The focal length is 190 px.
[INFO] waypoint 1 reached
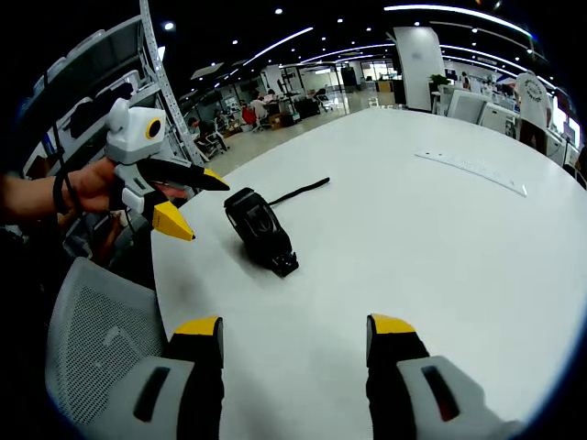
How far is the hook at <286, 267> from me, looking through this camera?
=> 22.6 cm.
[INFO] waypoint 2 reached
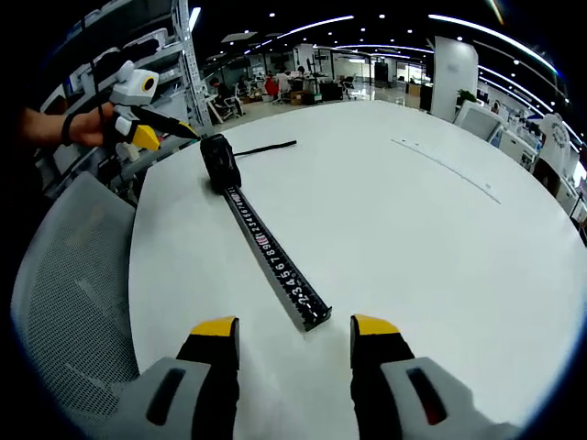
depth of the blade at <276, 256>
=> 18.5 cm.
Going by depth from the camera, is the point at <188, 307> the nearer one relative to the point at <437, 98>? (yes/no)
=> Yes.
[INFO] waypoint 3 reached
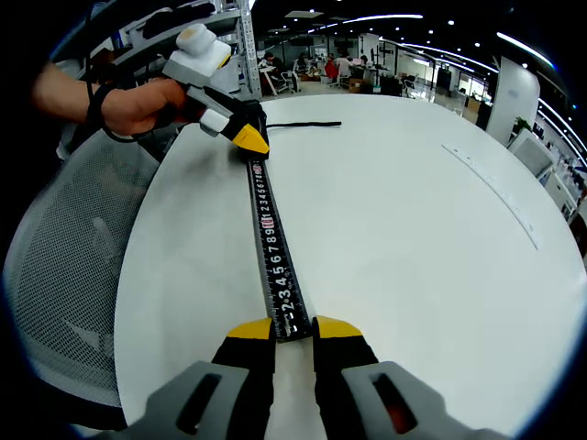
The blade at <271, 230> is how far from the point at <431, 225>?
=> 17.0 cm.
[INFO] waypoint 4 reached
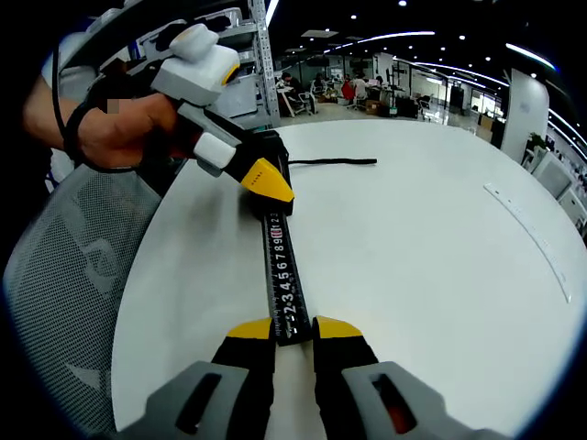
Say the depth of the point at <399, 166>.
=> 28.9 cm.
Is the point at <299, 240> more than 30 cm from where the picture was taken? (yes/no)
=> No.
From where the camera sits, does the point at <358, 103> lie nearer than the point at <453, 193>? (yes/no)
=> No.
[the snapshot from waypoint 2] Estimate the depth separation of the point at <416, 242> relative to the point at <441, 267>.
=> 2.7 cm.
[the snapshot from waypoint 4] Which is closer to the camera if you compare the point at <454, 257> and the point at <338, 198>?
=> The point at <454, 257>.
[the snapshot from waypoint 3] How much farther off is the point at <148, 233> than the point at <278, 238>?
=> 3.0 cm.
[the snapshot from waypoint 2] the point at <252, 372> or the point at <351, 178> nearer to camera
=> The point at <252, 372>.
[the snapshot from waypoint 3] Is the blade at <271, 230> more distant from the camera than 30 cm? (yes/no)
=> No.
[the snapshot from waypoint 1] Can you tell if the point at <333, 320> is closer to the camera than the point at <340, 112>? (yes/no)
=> Yes.
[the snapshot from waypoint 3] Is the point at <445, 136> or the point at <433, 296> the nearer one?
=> The point at <433, 296>.
